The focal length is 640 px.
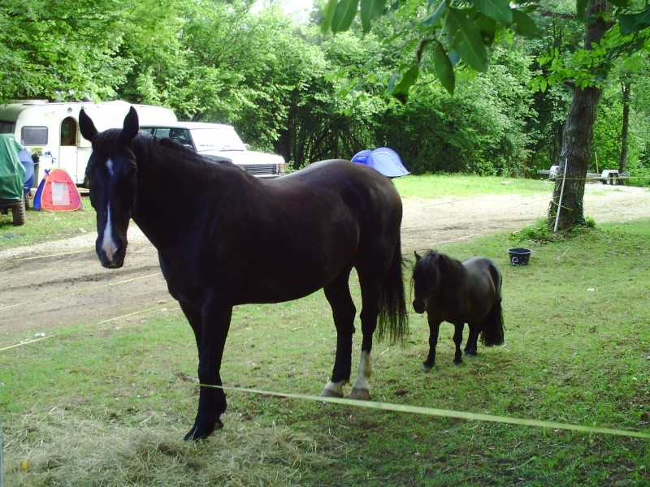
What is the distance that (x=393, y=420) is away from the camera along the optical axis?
14.1 feet

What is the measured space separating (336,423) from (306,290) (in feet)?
2.97

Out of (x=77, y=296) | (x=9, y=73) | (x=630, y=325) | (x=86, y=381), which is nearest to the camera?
(x=86, y=381)

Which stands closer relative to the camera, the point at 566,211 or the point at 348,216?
the point at 348,216

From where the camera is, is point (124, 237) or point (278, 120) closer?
point (124, 237)

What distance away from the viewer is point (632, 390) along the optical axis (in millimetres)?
4457

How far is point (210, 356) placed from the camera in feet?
12.6

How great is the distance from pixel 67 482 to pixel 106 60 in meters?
16.4

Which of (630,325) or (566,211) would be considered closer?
(630,325)

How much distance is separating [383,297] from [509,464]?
1.87 m

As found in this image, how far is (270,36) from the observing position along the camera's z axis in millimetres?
24172

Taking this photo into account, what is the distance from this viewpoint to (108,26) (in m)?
15.8

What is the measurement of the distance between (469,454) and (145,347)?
3487 mm

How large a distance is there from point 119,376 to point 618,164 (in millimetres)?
33498

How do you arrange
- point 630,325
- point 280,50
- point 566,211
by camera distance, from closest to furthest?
point 630,325 → point 566,211 → point 280,50

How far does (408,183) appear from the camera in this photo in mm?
22531

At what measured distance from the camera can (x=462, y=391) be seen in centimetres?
472

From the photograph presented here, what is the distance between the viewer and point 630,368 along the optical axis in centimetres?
493

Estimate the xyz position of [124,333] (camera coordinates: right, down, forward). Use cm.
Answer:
(-207, 93, 664)

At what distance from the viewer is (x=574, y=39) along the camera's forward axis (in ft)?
104

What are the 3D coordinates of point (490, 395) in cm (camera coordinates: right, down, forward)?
(118, 109, 461)

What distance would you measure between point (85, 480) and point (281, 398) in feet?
5.41

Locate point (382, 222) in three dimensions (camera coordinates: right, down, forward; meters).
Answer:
(0.43, -0.16, 4.87)
